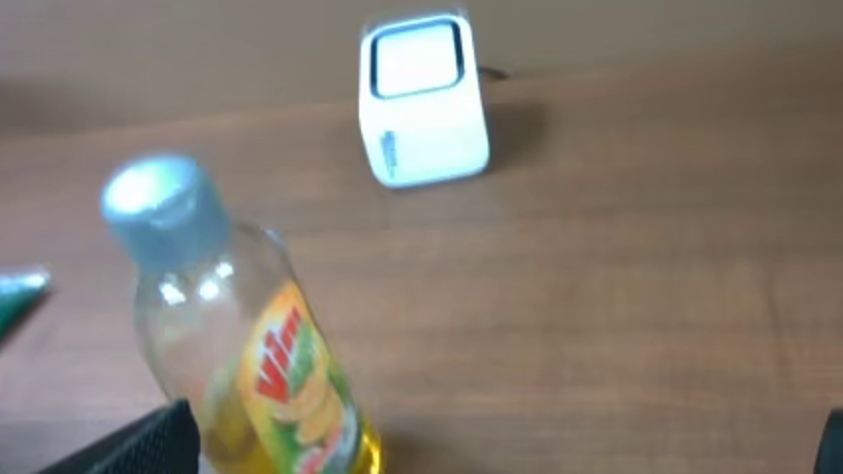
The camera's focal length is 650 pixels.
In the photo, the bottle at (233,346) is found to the left of the gripper.
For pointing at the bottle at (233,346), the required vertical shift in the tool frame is down.
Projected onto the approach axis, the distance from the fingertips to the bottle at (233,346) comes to 9.8 centimetres.
